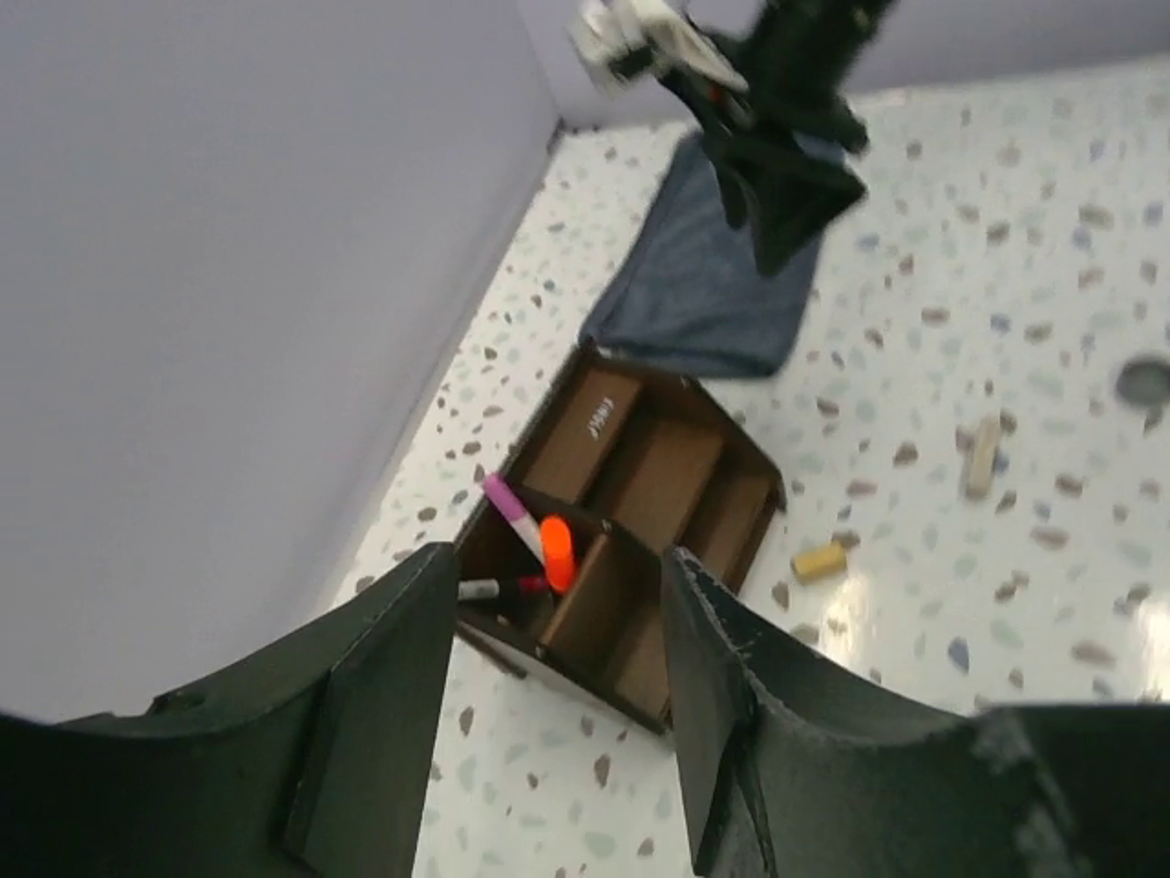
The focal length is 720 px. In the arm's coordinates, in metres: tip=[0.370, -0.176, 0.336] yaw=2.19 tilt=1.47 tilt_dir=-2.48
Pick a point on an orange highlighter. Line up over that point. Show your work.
Orange highlighter: pixel (554, 531)
Spot straight below the gripper: (796, 804)
Offset right in the picture ~ -0.093 m
Offset up in the picture ~ 0.126 m
Picture right, in the arm's axes = (cos(yaw), sin(yaw)) = (cos(2.19), sin(2.19)) = (-0.580, 0.814)
Picture up, in the arm's axes = (-sin(yaw), cos(yaw)) = (-0.814, -0.580)
Move = offset right * picture right + offset up * picture up = -0.093 * (-0.580, 0.814) + 0.126 * (-0.814, -0.580) = (-0.049, -0.149) m
Target = tip + move = (0.370, -0.176) + (-0.049, -0.149) = (0.321, -0.325) m
Length of the move = sqrt((-0.049)**2 + (-0.149)**2) = 0.157 m
Lined up to begin with (within 0.02 m)? 0.157 >= 0.02, so no
